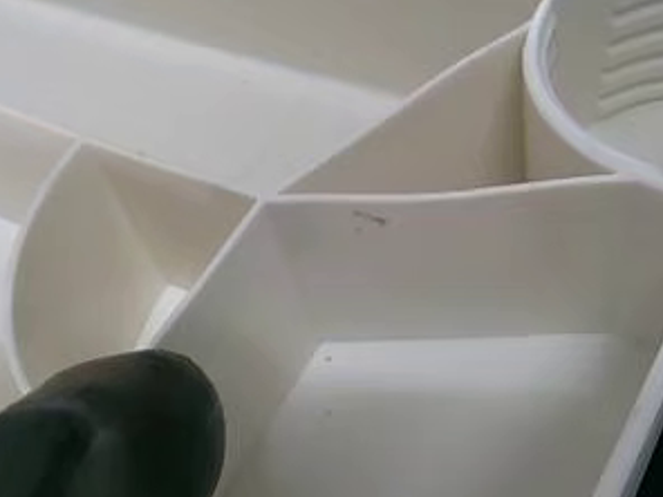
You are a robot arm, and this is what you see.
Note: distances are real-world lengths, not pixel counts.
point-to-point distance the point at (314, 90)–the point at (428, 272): 2.5 inches.
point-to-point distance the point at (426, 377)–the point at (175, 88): 3.3 inches.
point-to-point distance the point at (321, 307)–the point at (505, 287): 1.1 inches.
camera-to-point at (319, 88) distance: 7.1 inches.
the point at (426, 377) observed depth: 5.3 inches.
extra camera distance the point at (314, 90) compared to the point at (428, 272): 2.0 inches.
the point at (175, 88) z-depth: 7.3 inches.
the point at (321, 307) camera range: 5.4 inches.
